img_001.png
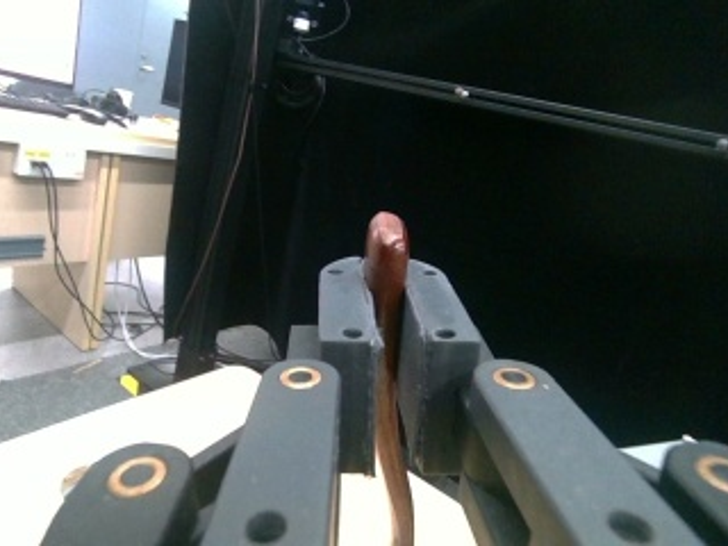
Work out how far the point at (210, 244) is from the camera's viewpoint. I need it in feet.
around 4.7 ft
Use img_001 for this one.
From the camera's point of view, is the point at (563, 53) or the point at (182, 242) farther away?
the point at (182, 242)
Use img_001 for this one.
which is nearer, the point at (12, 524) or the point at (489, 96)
the point at (12, 524)
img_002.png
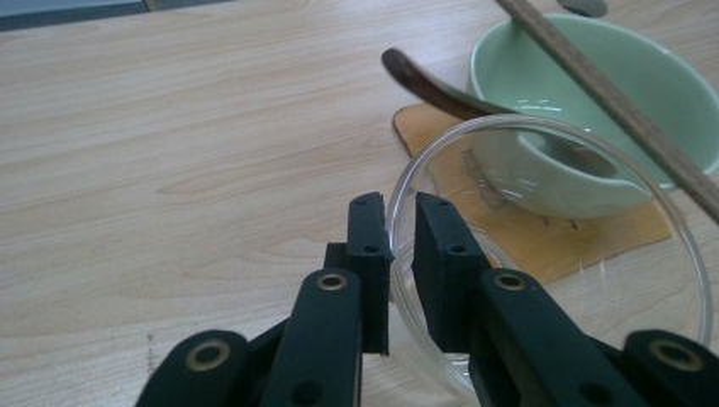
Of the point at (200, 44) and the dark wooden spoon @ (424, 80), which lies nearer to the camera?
the dark wooden spoon @ (424, 80)
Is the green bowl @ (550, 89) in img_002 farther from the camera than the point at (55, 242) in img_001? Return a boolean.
false
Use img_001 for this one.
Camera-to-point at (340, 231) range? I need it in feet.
around 4.8 ft
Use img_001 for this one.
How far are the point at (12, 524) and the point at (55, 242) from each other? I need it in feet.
around 4.1 ft
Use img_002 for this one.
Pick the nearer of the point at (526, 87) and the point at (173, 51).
the point at (526, 87)
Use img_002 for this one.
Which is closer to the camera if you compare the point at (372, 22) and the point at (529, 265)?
the point at (529, 265)
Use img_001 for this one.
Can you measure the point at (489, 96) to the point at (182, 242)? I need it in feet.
around 3.0 ft
